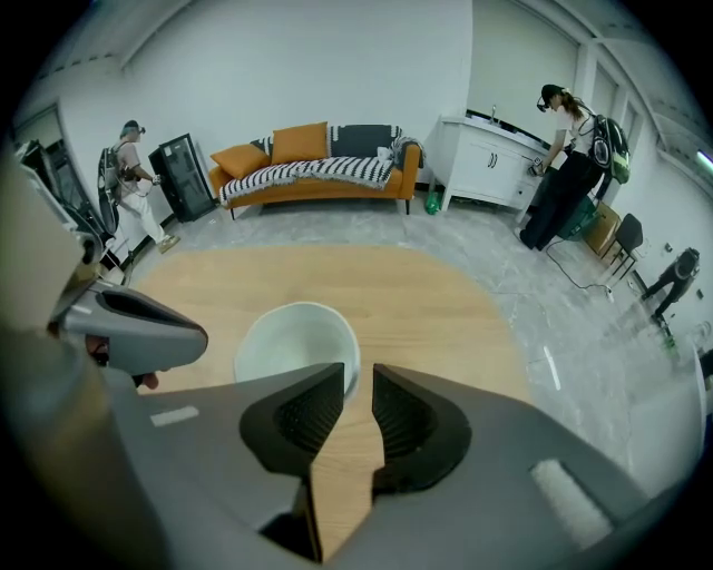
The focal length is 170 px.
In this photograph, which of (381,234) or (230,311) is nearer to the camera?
(230,311)

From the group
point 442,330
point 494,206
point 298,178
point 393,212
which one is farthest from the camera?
point 494,206

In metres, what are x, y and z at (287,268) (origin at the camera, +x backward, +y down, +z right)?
(-0.295, -0.025, -0.132)

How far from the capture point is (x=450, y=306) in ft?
0.78

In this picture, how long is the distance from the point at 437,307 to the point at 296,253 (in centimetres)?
27.5

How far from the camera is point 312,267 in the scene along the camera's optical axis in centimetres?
29.5

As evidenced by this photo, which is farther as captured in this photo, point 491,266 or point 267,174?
point 267,174

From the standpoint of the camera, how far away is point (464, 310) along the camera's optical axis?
0.23 metres

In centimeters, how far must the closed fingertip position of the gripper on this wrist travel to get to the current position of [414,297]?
17.3

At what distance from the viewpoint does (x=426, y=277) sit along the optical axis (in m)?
0.28

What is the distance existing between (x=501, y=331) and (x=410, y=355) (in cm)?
15.6

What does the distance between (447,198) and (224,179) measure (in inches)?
76.76

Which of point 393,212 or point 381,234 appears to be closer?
point 381,234

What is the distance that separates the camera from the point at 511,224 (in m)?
1.25

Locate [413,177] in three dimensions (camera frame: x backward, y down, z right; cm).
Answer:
(-100.8, -71.5, 37.0)

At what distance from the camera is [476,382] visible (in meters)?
0.17

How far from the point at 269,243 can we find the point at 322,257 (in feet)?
3.32

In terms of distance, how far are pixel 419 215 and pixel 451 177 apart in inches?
16.49

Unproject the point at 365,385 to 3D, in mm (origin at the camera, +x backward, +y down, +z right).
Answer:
(-175, 119, 7)

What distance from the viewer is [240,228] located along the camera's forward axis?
128.3 cm

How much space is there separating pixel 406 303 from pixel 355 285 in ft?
0.27

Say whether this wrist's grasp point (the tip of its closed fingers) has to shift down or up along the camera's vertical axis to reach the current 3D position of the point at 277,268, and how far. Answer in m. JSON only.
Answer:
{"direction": "up", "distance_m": 0.078}

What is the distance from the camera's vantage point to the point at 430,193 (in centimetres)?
142.7

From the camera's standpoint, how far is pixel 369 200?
1.46 m

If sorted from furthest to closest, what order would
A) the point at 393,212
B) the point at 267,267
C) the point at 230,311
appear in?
the point at 393,212
the point at 267,267
the point at 230,311

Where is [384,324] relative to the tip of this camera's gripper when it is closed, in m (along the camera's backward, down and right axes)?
(-0.117, 0.005, 0.042)

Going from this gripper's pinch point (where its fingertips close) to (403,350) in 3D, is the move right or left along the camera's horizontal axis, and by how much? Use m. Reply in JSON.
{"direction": "right", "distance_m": 0.063}
